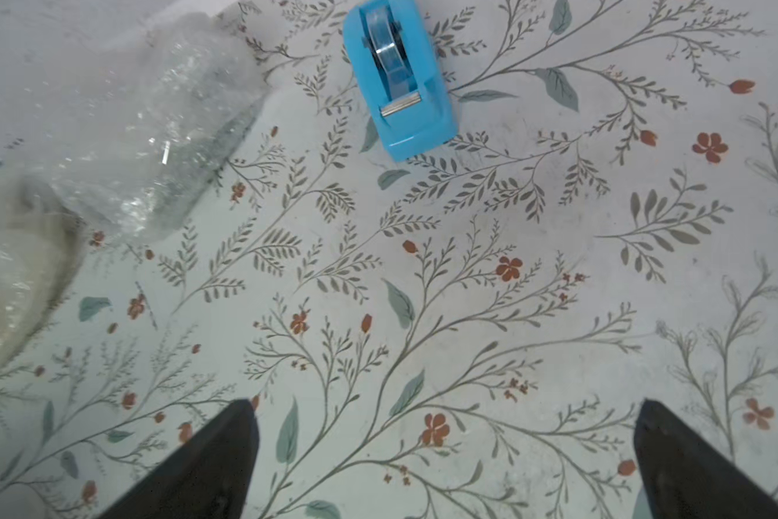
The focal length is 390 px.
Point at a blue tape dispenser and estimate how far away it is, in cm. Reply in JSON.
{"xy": [391, 54], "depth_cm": 24.4}
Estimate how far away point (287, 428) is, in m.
0.233
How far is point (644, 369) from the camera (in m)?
0.193
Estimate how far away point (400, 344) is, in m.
0.230
